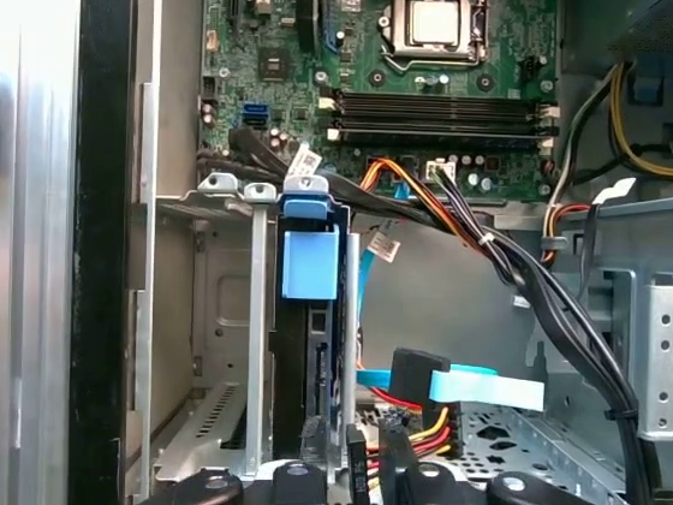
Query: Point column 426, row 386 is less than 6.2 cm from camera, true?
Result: No
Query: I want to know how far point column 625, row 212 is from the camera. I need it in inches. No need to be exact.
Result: Approx. 10 in
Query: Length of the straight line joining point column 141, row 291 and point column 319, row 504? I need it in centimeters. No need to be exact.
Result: Approx. 11 cm
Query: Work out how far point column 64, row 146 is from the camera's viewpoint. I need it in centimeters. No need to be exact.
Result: Approx. 33 cm
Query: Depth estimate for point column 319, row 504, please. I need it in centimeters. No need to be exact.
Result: Approx. 10 cm
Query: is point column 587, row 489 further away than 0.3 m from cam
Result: No
